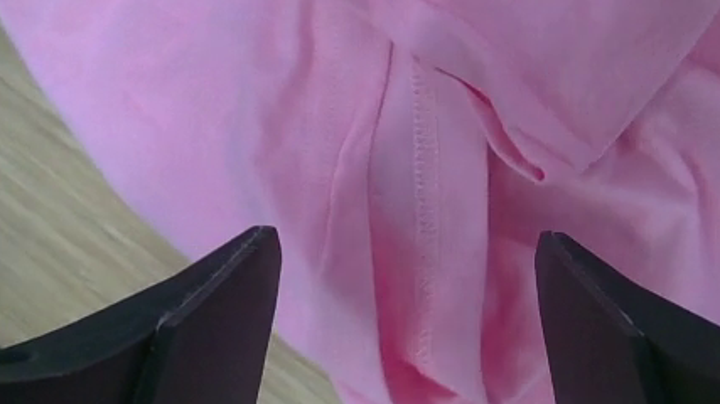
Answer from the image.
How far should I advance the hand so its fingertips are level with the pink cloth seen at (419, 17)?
Along the gripper's pointing direction, the pink cloth seen at (419, 17) lies ahead of the fingertips by 0.061 m.

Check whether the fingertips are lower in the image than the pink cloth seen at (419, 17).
Yes.

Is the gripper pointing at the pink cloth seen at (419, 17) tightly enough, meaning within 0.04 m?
yes

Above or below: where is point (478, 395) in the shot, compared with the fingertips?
Point (478, 395) appears below the fingertips in the shot.

